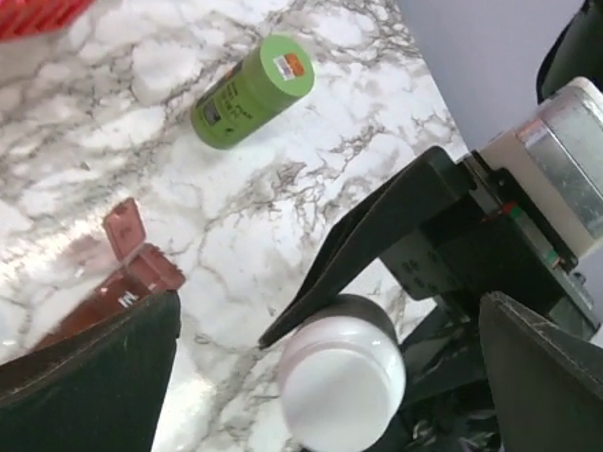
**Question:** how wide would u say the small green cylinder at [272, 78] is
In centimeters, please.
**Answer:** About 4.7 centimeters across.

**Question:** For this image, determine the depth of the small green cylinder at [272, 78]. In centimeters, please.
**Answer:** It's roughly 37.8 centimeters from the lens.

